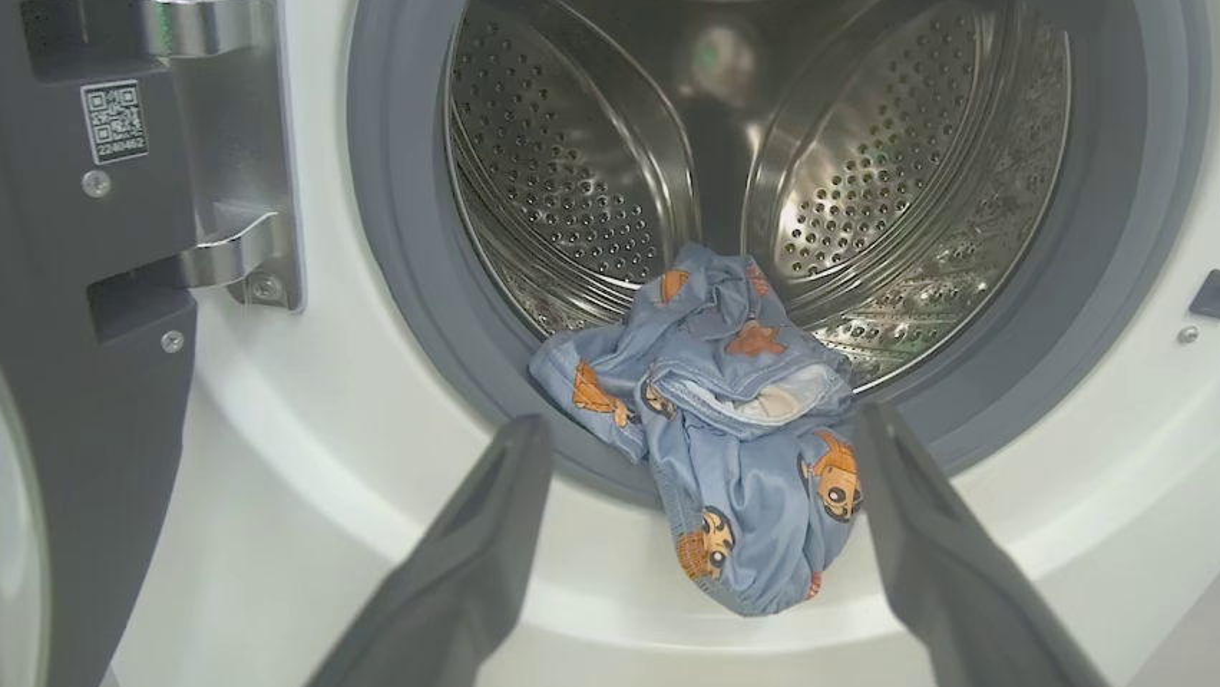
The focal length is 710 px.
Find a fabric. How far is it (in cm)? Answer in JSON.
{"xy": [700, 385], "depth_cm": 34.9}
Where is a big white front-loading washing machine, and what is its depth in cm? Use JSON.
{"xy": [1095, 72], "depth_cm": 30.8}
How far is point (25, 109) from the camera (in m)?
0.162
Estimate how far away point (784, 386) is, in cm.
36.8
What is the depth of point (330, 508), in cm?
31.3
